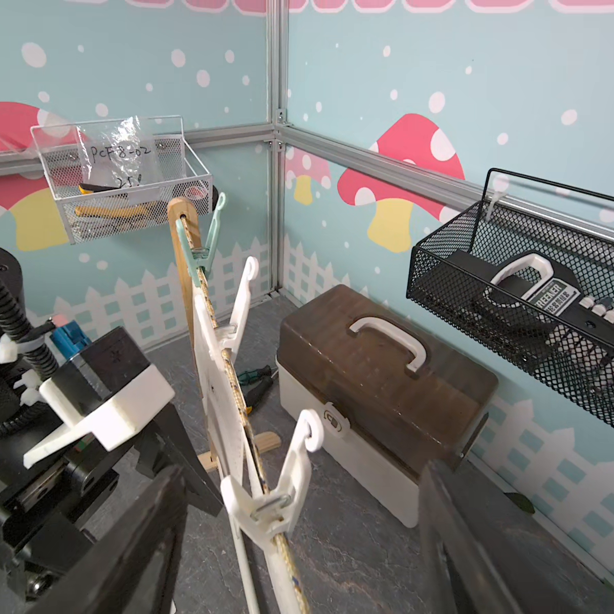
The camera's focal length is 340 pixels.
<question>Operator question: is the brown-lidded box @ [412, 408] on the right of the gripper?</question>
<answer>yes</answer>
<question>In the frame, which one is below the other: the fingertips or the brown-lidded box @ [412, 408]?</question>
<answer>the fingertips</answer>
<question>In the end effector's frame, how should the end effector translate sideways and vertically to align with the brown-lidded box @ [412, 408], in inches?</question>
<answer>right: 6.0; down: 9.5</answer>
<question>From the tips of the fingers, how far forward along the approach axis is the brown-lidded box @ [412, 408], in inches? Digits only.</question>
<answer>11.4</answer>
